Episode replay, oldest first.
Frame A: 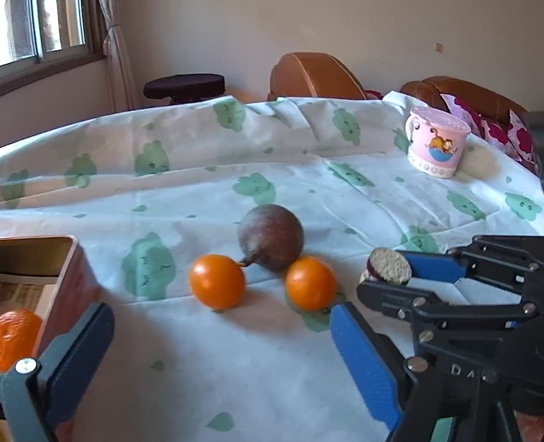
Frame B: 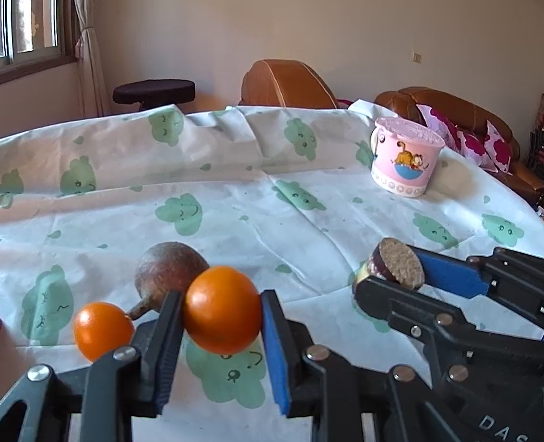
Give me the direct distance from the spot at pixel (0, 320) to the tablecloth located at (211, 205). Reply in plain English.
The 3D distance between the spot at pixel (0, 320) and the tablecloth located at (211, 205) comes to 214 millimeters.
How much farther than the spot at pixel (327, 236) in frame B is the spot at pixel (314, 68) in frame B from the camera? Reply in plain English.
Along the optical axis, the spot at pixel (314, 68) in frame B is offset behind the spot at pixel (327, 236) in frame B by 1941 millimeters.
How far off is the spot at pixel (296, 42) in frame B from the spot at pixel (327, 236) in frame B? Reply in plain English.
The spot at pixel (327, 236) in frame B and the spot at pixel (296, 42) in frame B are 2331 millimeters apart.
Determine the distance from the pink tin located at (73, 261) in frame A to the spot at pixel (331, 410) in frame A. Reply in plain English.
In the real scene, the pink tin located at (73, 261) in frame A and the spot at pixel (331, 410) in frame A are separated by 174 millimeters, point to point.
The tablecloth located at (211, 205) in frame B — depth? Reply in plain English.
Relative to the camera, the tablecloth located at (211, 205) in frame B sits at a depth of 276 millimeters.
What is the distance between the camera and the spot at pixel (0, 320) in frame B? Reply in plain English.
Along the camera's viewing axis, the spot at pixel (0, 320) in frame B is 124 millimeters out.
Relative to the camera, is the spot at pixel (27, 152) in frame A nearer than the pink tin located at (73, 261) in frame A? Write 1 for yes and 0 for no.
0
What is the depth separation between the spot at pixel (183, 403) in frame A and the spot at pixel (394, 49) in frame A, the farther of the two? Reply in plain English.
The spot at pixel (394, 49) in frame A is farther from the camera than the spot at pixel (183, 403) in frame A by 1965 millimeters.
